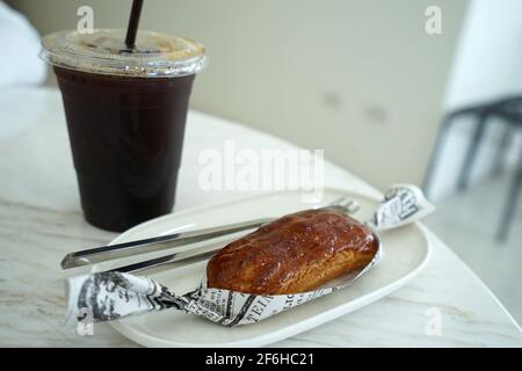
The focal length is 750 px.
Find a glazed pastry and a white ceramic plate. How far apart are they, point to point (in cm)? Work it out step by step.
Glazed pastry: at (294, 254), depth ≈ 41.0 cm
White ceramic plate: at (283, 324), depth ≈ 39.2 cm
Difference across the image ≈ 3.5 cm
Depth difference = 41.0 − 39.2 = 1.8 cm
Straight-line distance = √(difference across the image² + depth difference²) = √(3.5² + 1.8²) = 3.9 cm
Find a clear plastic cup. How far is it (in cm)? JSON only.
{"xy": [124, 118], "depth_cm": 44.0}
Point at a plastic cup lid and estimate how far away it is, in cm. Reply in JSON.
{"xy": [121, 57], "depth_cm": 42.2}
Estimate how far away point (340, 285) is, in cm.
42.0
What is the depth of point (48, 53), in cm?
43.1
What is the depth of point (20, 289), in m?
0.413
